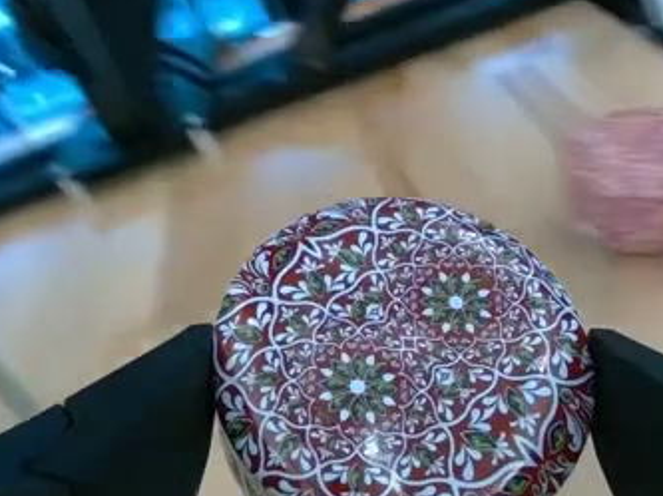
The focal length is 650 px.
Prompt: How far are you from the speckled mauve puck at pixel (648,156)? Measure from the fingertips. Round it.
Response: 20 cm

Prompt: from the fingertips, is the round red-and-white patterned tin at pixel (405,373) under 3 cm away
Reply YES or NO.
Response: YES

